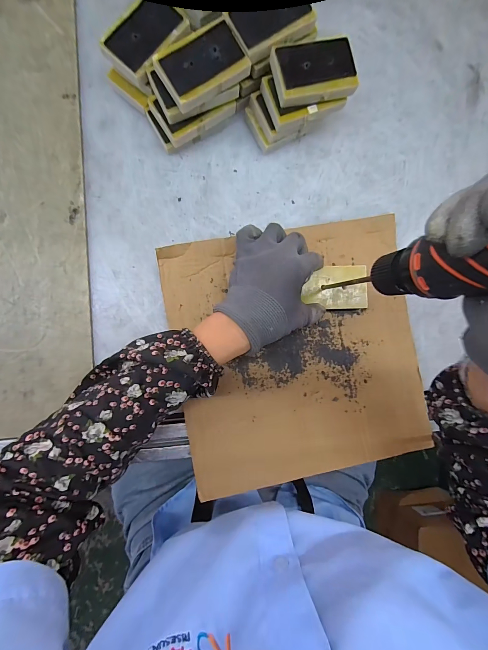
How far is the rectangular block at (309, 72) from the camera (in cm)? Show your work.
Edges: (273, 78), (354, 62)
Actual span ≈ 8.3 cm
Span in pixels = sqrt((354 - 273)^2 + (78 - 62)^2) = 83 px
Focal length ≈ 300 px
Depth = focal length * actual span / span in pixels = 300 * 8.3 / 83 = 30.0 cm
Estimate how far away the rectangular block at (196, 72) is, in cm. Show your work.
Edges: (165, 87), (238, 44)
Actual span ≈ 8.2 cm
Span in pixels = sqrt((238 - 165)^2 + (87 - 44)^2) = 85 px
Depth = focal length * actual span / span in pixels = 300 * 8.2 / 85 = 28.9 cm
